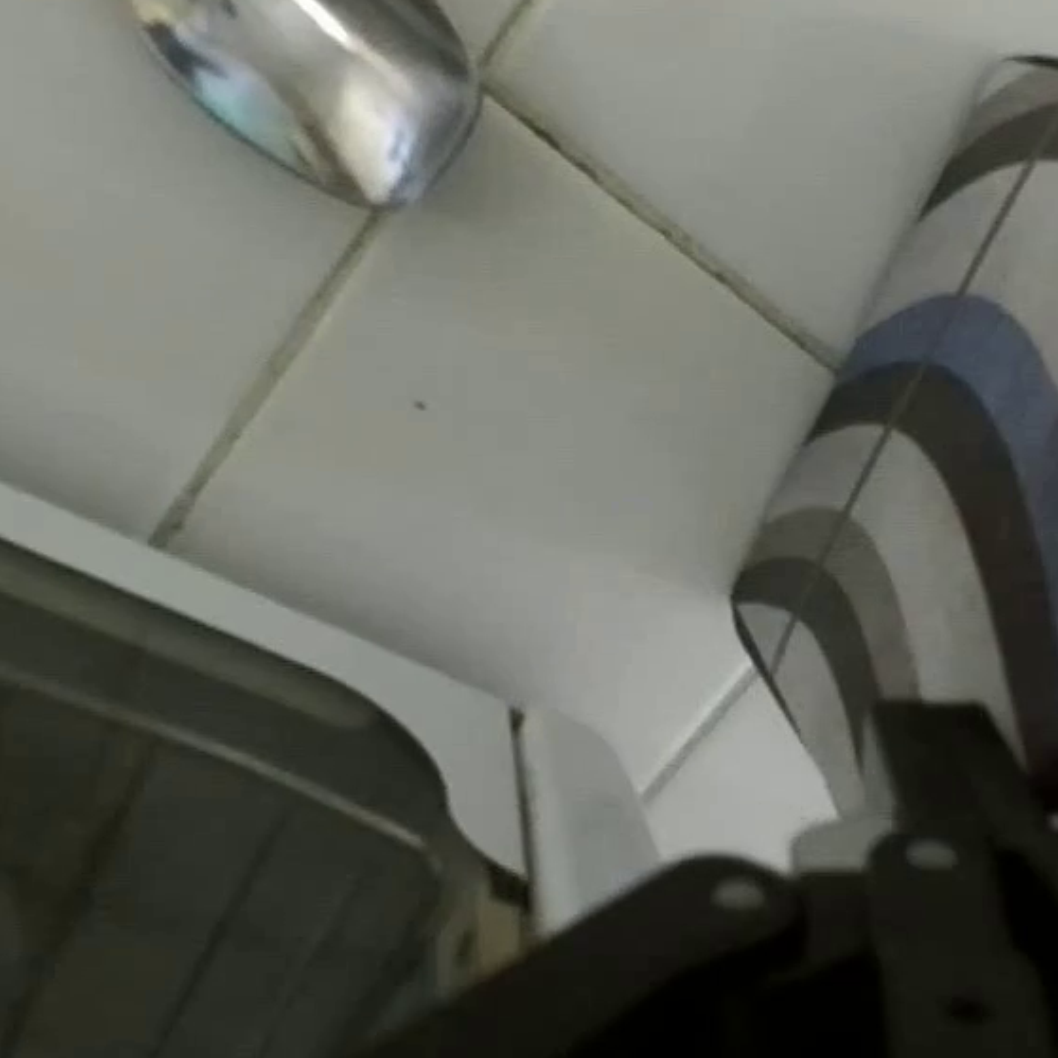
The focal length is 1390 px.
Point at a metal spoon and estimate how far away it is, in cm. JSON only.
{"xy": [313, 48], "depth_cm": 19.9}
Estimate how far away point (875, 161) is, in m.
0.249
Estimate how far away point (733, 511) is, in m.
0.275
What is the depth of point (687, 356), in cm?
25.9
